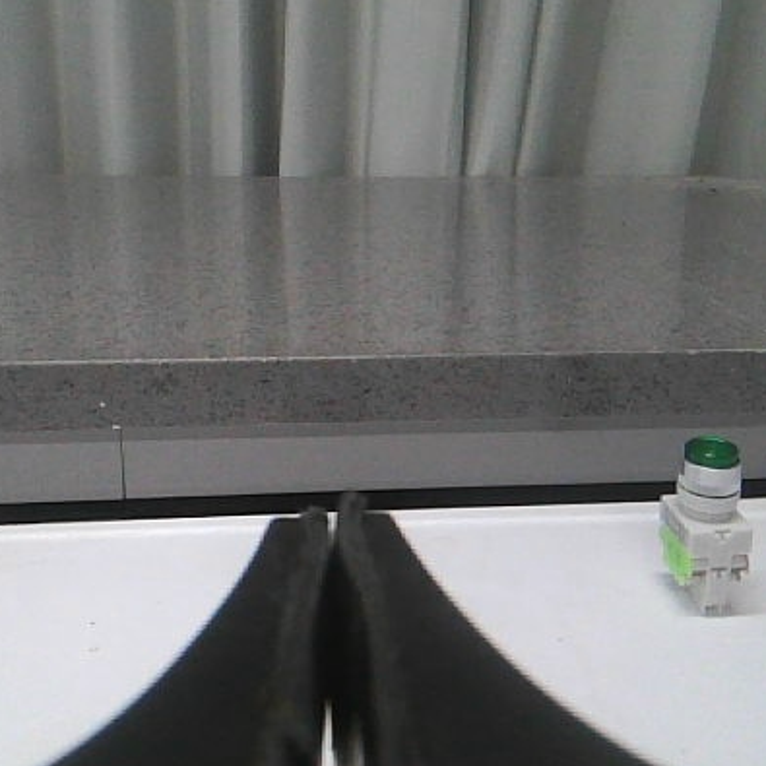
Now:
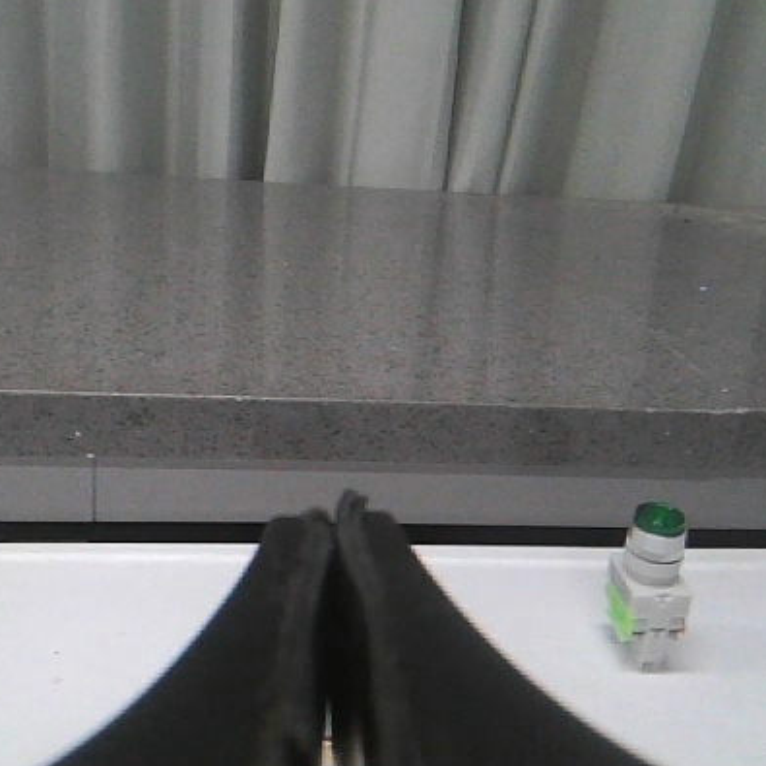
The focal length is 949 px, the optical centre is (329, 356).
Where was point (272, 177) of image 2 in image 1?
[287, 172]
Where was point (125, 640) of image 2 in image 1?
[160, 609]
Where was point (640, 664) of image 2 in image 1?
[703, 607]
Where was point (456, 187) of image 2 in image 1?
[474, 172]
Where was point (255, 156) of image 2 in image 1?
[269, 154]
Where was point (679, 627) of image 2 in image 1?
[742, 565]
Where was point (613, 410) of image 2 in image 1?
[654, 353]
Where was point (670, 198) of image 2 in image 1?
[693, 172]
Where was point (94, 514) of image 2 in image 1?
[123, 492]
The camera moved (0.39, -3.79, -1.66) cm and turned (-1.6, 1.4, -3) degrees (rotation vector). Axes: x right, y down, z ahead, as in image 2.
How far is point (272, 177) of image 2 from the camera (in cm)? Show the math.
Same point in image 1: (287, 172)
Lens distortion: small
With the camera's turn undone = (287, 172) rotated by (1.6, -1.4, 3) degrees = (274, 142)
Disparity in y = 142 - 177 = -35 px
Pixels from centre = 142 - 356 = -214 px
Depth = (focal length × move down - pixels from centre × move ahead) / disparity = (949 × (-3.79) - (-214) × (-1.66)) / (-35) = (-3596.71 - 355.24) / (-35) = -3951.95 / (-35) = 112.9 cm
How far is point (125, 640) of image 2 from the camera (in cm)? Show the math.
Same point in image 1: (160, 609)
Lens distortion: small
With the camera's turn undone = (160, 609) rotated by (1.6, -1.4, 3) degrees = (125, 572)
Disparity in y = 572 - 640 = -68 px
Pixels from centre = 572 - 356 = 216 px
Depth = (focal length × move down - pixels from centre × move ahead) / disparity = (949 × (-3.79) - 216 × (-1.66)) / (-68) = (-3596.71 - (-358.56)) / (-68) = -3238.15 / (-68) = 47.6 cm
